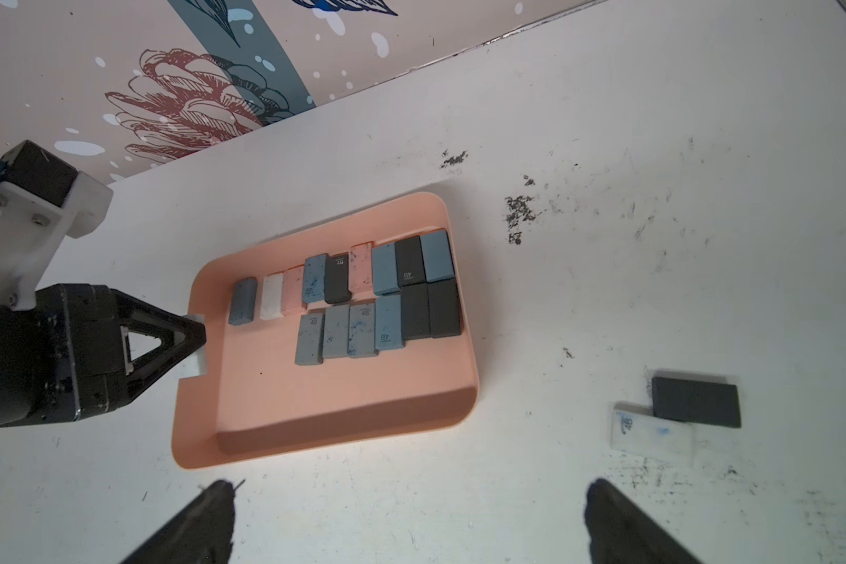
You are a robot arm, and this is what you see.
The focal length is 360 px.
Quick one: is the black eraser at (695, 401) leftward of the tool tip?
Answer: no
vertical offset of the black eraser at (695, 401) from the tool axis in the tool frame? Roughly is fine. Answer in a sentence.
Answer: The up/down offset of the black eraser at (695, 401) from the tool axis, in the gripper frame, is 0.07 m down.
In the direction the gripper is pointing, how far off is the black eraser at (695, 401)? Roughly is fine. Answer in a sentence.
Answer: Along the gripper's pointing direction, the black eraser at (695, 401) lies ahead of the fingertips by 0.12 m.
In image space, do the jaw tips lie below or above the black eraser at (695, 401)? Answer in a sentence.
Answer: The jaw tips appear below the black eraser at (695, 401) in the image.
